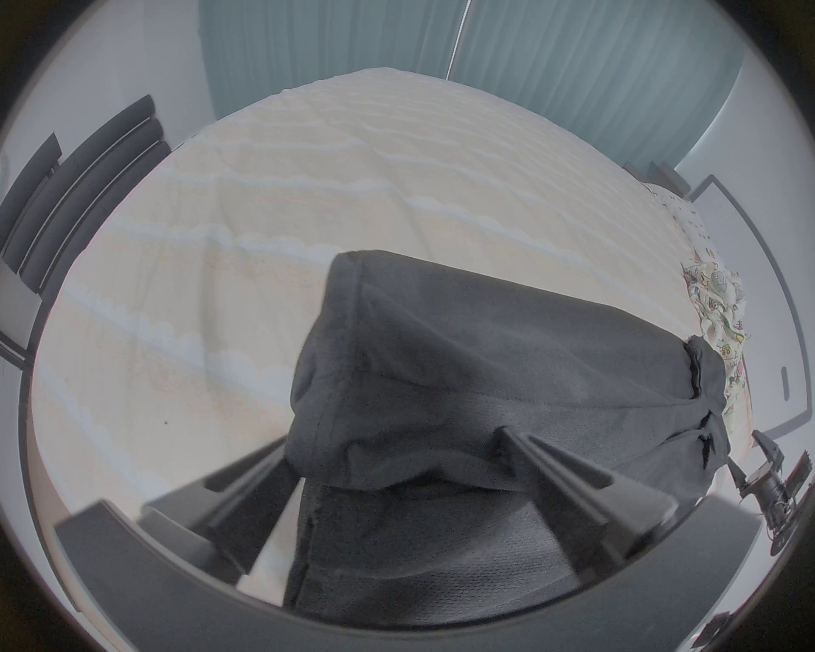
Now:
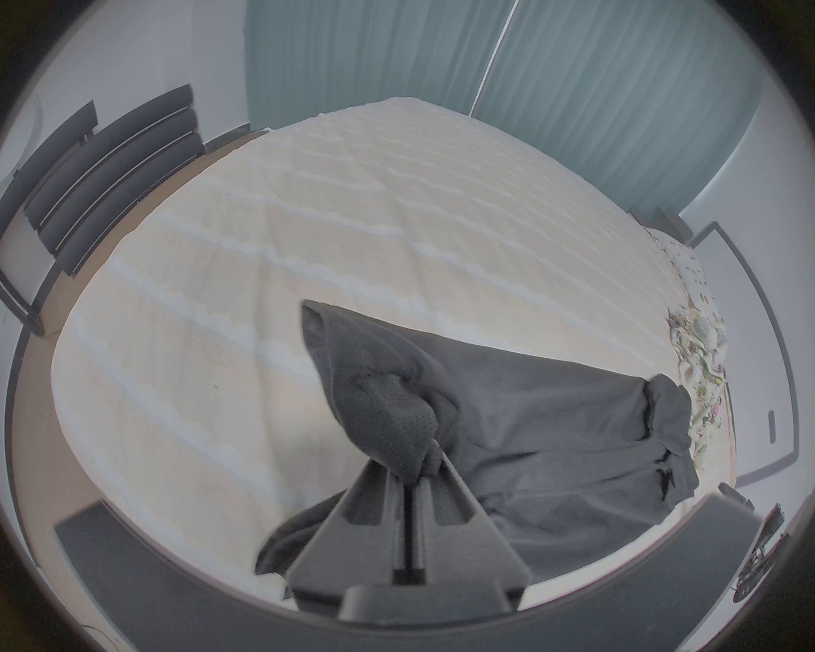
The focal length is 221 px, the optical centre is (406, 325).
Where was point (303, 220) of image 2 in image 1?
[263, 190]
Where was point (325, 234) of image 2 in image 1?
[290, 200]
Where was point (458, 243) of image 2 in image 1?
[462, 193]
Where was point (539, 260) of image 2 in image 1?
[557, 212]
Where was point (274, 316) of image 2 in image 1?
[225, 314]
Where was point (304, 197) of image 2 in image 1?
[265, 166]
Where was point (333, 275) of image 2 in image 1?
[301, 247]
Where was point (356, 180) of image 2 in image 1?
[326, 140]
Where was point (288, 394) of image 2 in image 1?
[252, 425]
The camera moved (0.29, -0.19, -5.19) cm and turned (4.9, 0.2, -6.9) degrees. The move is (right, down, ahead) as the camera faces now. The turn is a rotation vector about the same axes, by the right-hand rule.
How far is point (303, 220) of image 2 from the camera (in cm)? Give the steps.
Same point in image 1: (263, 190)
Lens distortion: too large to triangulate
Depth ≈ 20.6 cm
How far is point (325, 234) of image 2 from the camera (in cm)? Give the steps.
Same point in image 1: (290, 200)
Lens distortion: too large to triangulate
Depth ≈ 20.1 cm
